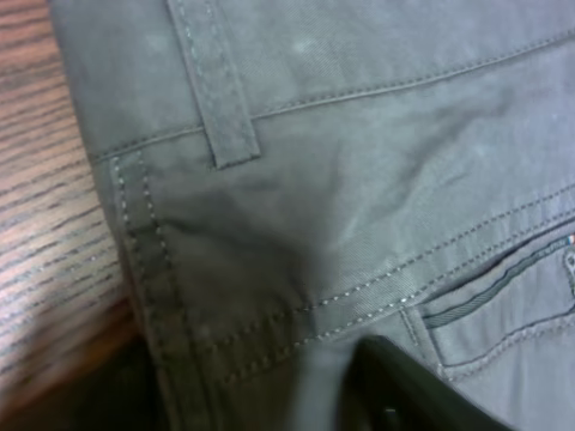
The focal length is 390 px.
1. Determine the lateral and vertical displacement of the end effector required to align it with the grey cloth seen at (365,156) in the end effector's frame.
0.027 m to the right; 0.044 m up
2. What is the distance between the camera and the grey cloth?
0.098 m
